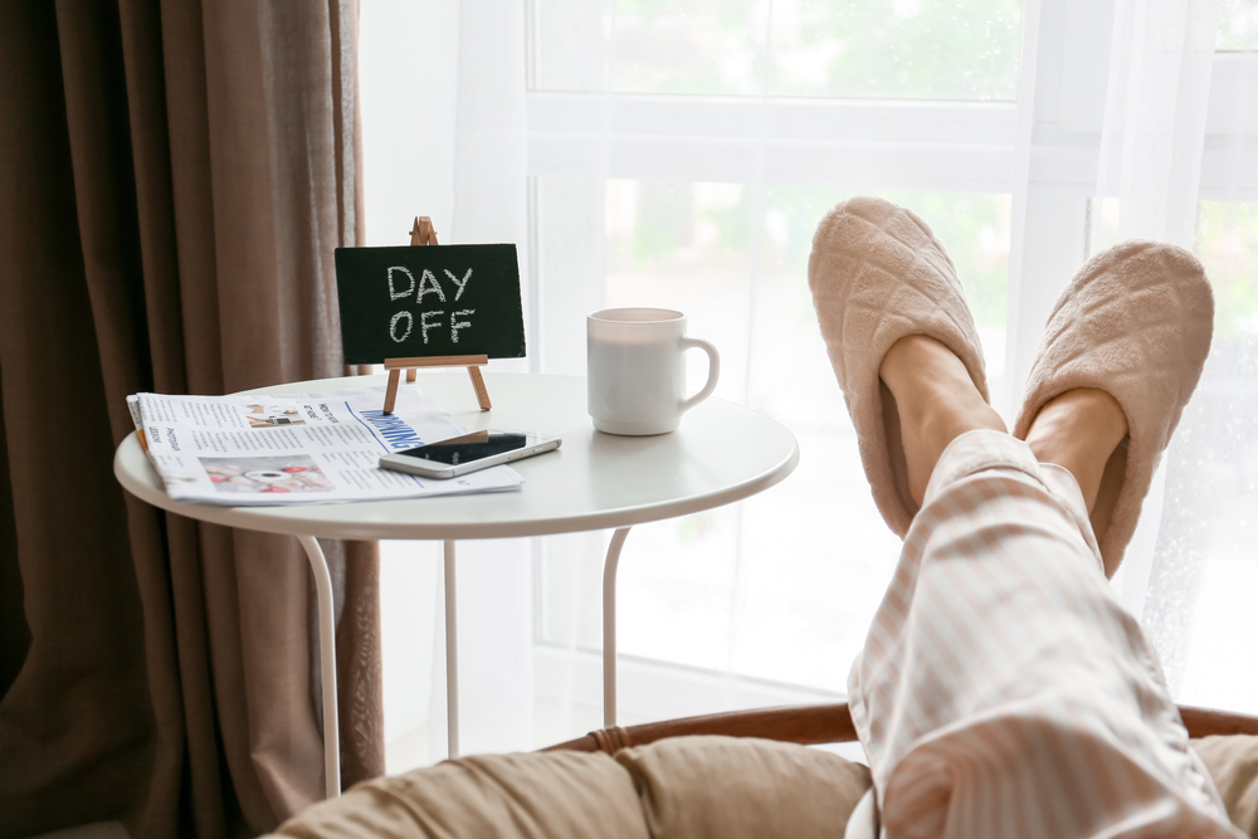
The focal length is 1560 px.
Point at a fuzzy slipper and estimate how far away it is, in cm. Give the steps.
Location: (878, 311)
Endpoints: (876, 198), (898, 535)
Size in pixels = √((898 - 876)² + (535 - 198)²) = 338 px
Real size ≈ 29.5 cm
Distance from the camera = focal length × real size / size in pixels = 1560 × 29.5 / 338 = 136.2 cm
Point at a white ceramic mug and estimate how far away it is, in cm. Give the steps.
Location: (642, 370)
Endpoints: (634, 308), (649, 433)
Size in pixels = √((649 - 634)² + (433 - 308)²) = 126 px
Real size ≈ 8.9 cm
Distance from the camera = focal length × real size / size in pixels = 1560 × 8.9 / 126 = 110.2 cm
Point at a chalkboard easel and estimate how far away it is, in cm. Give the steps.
Location: (434, 361)
Endpoints: (419, 218), (482, 409)
Size in pixels = √((482 - 419)² + (409 - 218)²) = 201 px
Real size ≈ 15.0 cm
Distance from the camera = focal length × real size / size in pixels = 1560 × 15.0 / 201 = 116.4 cm
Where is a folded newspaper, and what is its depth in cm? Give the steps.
Location: (297, 448)
Endpoints: (142, 440), (520, 478)
Size in pixels = √((520 - 142)² + (478 - 440)²) = 380 px
Real size ≈ 25.8 cm
Distance from the camera = focal length × real size / size in pixels = 1560 × 25.8 / 380 = 105.9 cm
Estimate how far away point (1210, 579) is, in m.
1.383
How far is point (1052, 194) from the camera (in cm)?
140.8
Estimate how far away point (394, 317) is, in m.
1.126
